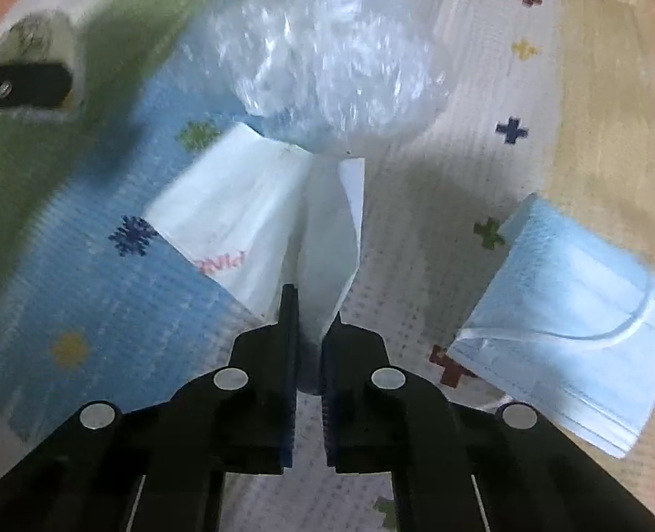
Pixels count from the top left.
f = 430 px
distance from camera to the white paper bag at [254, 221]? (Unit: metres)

0.17 m

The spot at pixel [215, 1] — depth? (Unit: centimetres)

24 cm

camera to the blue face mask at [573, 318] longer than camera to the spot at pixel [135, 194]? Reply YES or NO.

NO

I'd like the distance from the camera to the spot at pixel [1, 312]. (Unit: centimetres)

17 cm

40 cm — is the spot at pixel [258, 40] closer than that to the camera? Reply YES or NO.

YES

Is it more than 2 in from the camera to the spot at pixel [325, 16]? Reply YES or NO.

YES

